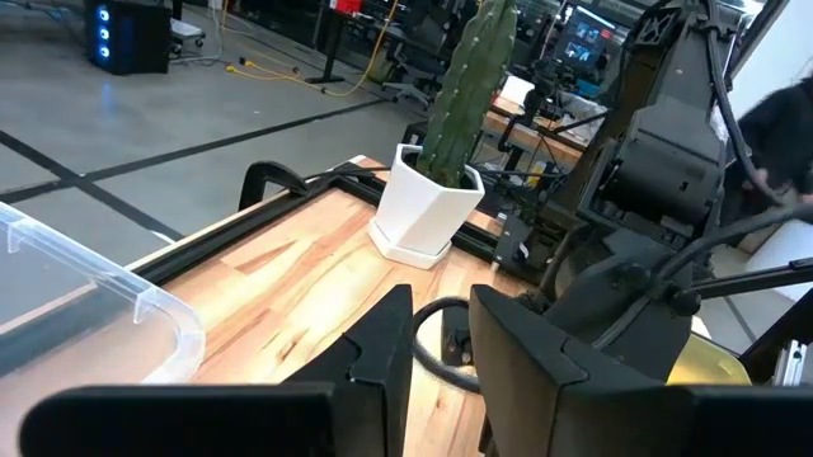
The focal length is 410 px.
How far would my fingertips travel in a straight line to get to the white pot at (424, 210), in inches?
17.4 inches

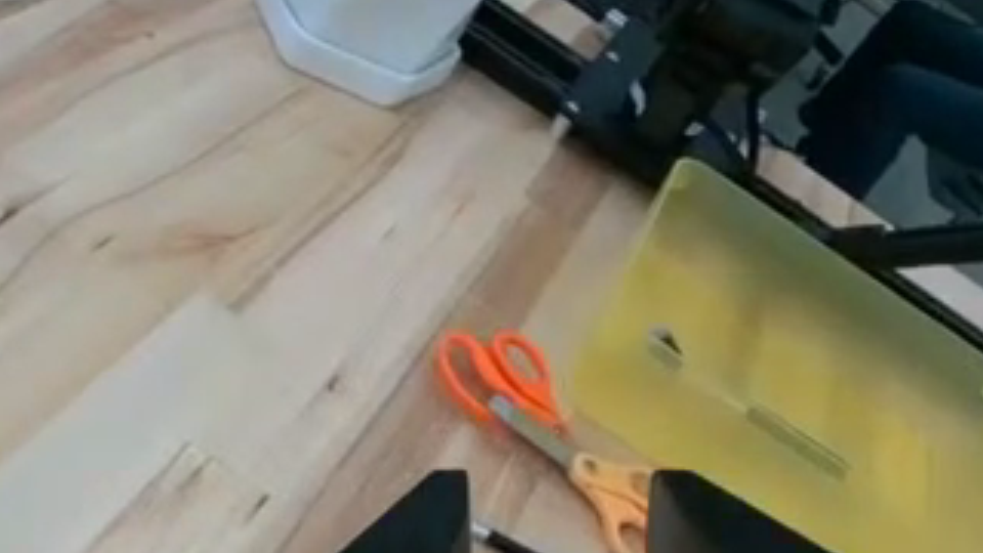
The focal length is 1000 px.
How far would my fingertips travel in a straight line to get to the red-handled scissors at (508, 360), in inches?
15.7 inches

